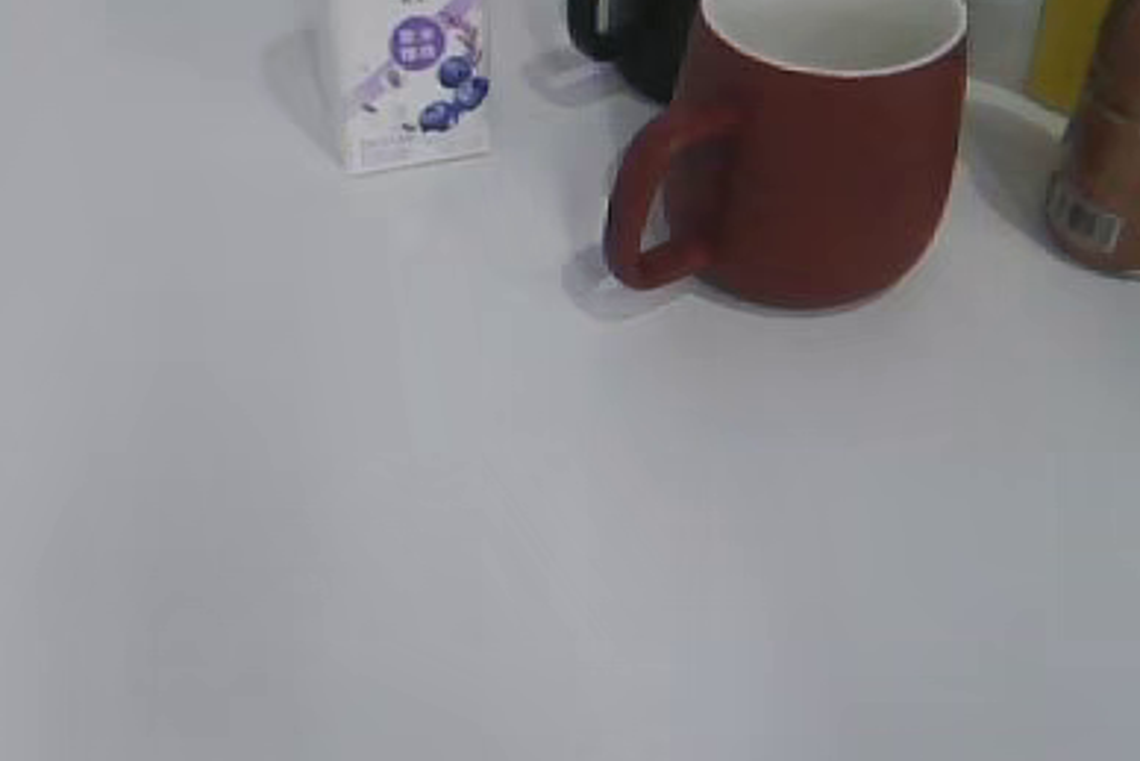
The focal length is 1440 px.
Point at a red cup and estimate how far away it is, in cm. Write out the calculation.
Location: (797, 154)
Endpoints: (670, 106), (955, 144)
Size in pixels = √((955 - 670)² + (144 - 106)²) = 288 px
Physical size ≈ 8.6 cm
Distance = focal length × physical size / size in pixels = 1440 × 8.6 / 288 = 43.0 cm
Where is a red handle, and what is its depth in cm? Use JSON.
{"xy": [694, 124], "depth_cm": 41.6}
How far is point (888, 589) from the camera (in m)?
0.380
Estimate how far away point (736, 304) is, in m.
0.464
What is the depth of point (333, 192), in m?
0.511
